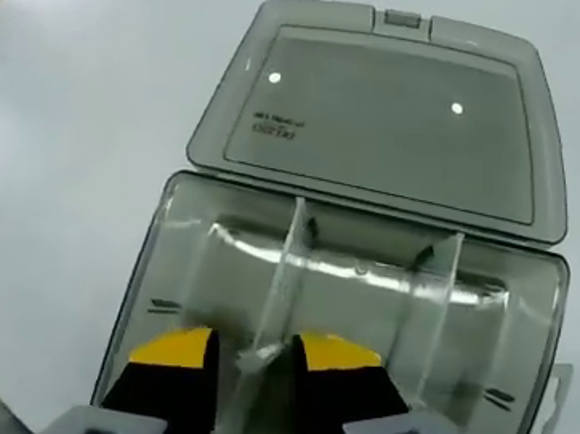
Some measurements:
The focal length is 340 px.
How far is the point at (285, 284) from me, looking through this camera? Measure in millimetres. Return JSON. Answer: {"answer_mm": 141}
What's the spatial distance between the point at (285, 284) and the point at (393, 186)? Measure in millimetres. Return JSON. Answer: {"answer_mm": 59}
Of the point at (393, 186) and the point at (108, 148), which is a longer way from the camera? Return JSON. Answer: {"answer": "point at (108, 148)"}
